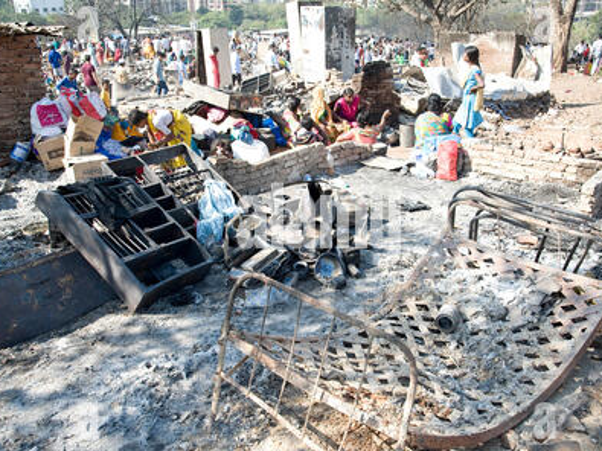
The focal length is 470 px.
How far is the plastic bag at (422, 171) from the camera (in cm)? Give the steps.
Edges: (409, 169), (434, 173)
Real span ≈ 39.6 cm
Span in the image = √((434 - 409)² + (173 - 169)²) = 25 px
Distance from the camera = focal length × real span / span in the image = 470 × 39.6 / 25 = 744.5 cm
